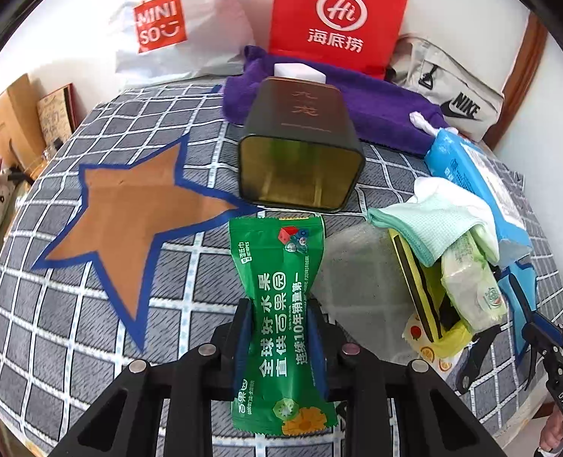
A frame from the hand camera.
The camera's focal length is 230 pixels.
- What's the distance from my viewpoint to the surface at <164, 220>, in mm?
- Somewhere near 154 mm.
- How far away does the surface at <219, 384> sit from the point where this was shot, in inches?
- 2.3 in or so.
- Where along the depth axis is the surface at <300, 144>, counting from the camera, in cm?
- The depth is 13.1 cm.
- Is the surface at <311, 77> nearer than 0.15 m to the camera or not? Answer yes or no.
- No.
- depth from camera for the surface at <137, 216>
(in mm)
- Close to 152 mm.
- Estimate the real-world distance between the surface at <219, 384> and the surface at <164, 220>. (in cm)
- I'd say 12.8 cm.
